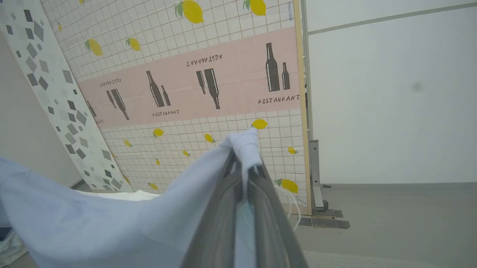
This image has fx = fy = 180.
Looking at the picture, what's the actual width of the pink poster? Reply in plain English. Measured across, the pink poster comes to 12.2 inches.
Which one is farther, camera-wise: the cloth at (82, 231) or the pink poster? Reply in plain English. Measured from the camera, the farther of the cloth at (82, 231) and the pink poster is the pink poster.
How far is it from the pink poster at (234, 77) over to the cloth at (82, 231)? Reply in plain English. Taking depth into account, the pink poster at (234, 77) and the cloth at (82, 231) are 28.3 inches apart.
